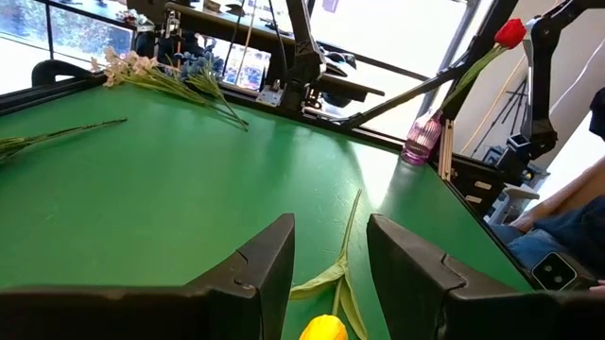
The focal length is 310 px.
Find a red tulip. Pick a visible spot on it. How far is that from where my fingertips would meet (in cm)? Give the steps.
Where the fingertips would meet: at (333, 226), depth ≈ 11.0 cm
Red tulip: at (511, 33), depth ≈ 57.6 cm
Ahead = object depth - fingertip depth = 57.6 - 11.0 = 46.6 cm
Right of the fingertips ≈ 38.4 cm
Down from the fingertips ≈ -28.5 cm
Distance = sqrt(ahead^2 + right^2 + down^2) = sqrt(46.6^2 + 38.4^2 + (-28.5)^2) = 66.8 cm
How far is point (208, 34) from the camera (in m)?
1.02
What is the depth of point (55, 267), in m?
0.24
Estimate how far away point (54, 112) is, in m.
0.44
